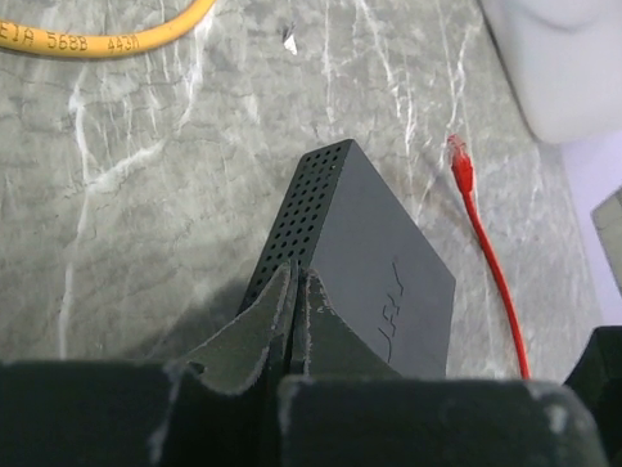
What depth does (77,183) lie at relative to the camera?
5.14 inches

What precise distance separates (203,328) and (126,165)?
0.174 ft

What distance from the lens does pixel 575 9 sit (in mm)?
445

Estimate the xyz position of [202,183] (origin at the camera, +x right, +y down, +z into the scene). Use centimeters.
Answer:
(-3.5, -1.6, 16.4)

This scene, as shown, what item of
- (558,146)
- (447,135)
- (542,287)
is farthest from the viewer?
(558,146)

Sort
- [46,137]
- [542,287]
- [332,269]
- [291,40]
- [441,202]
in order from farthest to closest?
[542,287]
[441,202]
[291,40]
[332,269]
[46,137]

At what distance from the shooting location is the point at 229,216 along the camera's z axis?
170 millimetres

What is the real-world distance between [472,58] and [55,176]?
15.75 inches

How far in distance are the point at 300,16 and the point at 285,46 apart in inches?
0.98

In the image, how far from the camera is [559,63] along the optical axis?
1.585 ft

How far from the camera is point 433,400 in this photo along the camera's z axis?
3.3 centimetres

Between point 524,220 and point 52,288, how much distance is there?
0.438 metres

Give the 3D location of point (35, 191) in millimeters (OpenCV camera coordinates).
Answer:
(-67, -10, 122)

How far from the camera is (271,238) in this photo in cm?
18.1

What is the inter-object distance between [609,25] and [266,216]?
1.385 ft

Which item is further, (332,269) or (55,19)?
(332,269)

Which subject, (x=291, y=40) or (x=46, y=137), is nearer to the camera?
(x=46, y=137)

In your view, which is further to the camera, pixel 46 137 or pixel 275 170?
pixel 275 170

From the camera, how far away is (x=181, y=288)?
0.492 feet

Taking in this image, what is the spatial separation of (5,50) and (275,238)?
0.097 meters

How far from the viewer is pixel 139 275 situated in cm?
14.0

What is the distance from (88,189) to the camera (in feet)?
0.435

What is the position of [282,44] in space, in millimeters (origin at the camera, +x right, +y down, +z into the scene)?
(-12, -81, 214)
